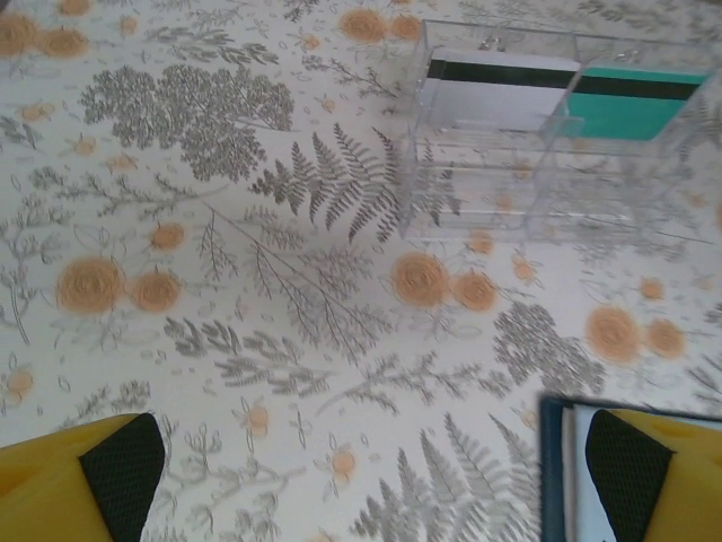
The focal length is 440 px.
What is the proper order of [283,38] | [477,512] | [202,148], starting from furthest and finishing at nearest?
[283,38], [202,148], [477,512]

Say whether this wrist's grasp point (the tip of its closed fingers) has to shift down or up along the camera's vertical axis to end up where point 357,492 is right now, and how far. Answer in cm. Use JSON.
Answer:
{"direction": "down", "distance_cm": 9.6}

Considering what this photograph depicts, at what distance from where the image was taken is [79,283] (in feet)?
0.91

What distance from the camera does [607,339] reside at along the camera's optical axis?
31.5cm

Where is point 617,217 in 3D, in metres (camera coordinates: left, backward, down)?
(-0.205, -0.353, -0.044)

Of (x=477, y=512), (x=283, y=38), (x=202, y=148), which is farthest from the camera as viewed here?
(x=283, y=38)

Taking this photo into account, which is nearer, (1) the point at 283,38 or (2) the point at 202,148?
(2) the point at 202,148

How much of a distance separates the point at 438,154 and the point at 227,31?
20.4cm

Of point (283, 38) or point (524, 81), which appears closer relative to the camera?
point (524, 81)

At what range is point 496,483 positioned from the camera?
0.27 meters

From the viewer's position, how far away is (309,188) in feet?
1.06

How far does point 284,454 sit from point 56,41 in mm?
353

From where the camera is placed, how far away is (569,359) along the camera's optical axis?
1.003 ft

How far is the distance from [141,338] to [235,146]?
0.15 m

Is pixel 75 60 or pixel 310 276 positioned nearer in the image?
pixel 310 276

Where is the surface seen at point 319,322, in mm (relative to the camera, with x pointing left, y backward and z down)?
(30, -290, 33)

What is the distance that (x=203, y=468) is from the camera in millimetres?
251

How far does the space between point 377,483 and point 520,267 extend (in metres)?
0.18

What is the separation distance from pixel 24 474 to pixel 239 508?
0.672ft

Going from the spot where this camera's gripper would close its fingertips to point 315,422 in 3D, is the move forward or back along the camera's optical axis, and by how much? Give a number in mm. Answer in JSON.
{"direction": "forward", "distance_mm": 175}

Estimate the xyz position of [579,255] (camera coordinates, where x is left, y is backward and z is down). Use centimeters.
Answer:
(-16.5, -33.6, -1.2)

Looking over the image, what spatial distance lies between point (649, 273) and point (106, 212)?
0.40 meters

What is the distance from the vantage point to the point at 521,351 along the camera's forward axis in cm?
30.3

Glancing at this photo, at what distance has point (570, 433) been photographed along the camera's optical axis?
0.918 feet

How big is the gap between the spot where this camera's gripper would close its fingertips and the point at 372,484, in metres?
0.19

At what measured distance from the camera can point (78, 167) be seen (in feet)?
1.00

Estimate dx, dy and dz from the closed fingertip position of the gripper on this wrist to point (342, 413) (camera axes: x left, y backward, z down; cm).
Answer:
(1.6, -17.9, 5.4)
